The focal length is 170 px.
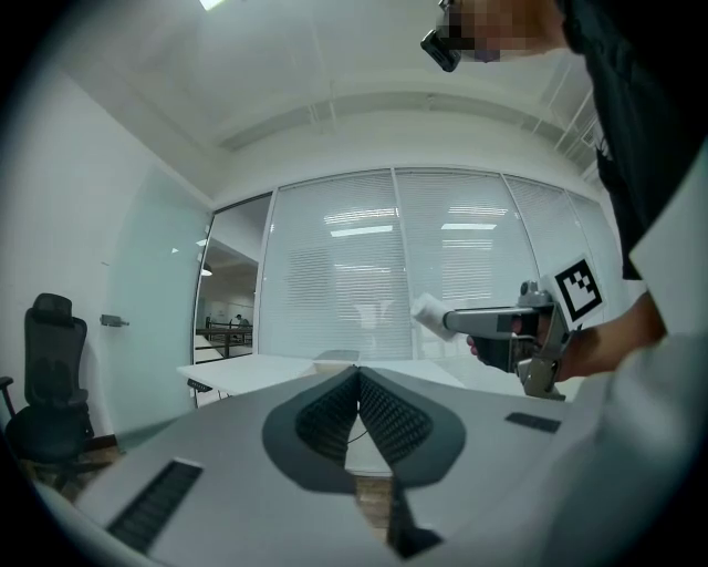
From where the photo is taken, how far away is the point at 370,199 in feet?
3.837

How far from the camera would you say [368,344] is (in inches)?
37.83

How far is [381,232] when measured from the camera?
3.611 feet

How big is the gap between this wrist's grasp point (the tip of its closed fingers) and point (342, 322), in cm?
92.7

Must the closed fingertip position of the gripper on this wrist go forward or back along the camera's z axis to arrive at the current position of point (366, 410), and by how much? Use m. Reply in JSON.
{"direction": "back", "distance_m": 0.024}

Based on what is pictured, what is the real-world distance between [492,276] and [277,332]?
4.918 feet

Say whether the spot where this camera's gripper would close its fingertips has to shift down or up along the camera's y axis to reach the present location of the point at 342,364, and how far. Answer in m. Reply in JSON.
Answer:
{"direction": "down", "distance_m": 0.263}

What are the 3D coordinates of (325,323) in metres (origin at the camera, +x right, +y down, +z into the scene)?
(-0.186, 0.259, 1.026)

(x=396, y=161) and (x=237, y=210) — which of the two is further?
(x=237, y=210)

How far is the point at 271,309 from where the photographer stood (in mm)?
1098

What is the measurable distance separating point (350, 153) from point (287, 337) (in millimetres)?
1612

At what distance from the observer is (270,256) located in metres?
1.193

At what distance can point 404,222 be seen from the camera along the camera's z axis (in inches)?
42.89

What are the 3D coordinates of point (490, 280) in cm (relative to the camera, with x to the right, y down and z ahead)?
(88.3, -1.4, 91.7)

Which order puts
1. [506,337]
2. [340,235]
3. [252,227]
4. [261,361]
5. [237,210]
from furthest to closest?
[252,227] > [237,210] > [340,235] > [261,361] > [506,337]

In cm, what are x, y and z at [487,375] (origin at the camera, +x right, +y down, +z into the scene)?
(82.2, 58.1, 80.0)

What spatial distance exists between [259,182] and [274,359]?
1.619 metres

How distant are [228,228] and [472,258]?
2.592m

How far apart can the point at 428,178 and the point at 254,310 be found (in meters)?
1.673

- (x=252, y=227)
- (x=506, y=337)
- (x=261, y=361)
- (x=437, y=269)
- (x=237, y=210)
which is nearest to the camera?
(x=506, y=337)

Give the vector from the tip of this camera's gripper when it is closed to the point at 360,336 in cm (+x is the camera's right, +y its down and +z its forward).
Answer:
(2.1, 26.8, 86.9)

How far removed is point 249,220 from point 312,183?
1.225m

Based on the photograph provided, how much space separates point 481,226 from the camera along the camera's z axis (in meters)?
0.999

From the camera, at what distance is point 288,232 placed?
3.989 ft

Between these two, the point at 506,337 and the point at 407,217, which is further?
the point at 407,217

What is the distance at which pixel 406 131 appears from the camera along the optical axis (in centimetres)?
128.5

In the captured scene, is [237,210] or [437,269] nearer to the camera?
[437,269]
